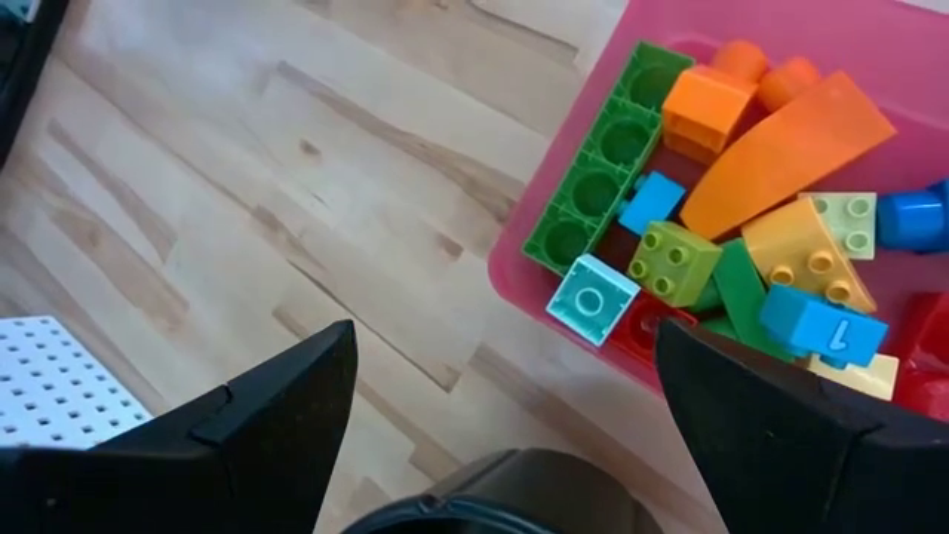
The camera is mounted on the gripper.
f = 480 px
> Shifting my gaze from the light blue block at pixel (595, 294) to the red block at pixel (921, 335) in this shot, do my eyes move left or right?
Right.
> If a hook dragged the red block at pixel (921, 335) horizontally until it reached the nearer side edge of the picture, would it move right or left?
Right.
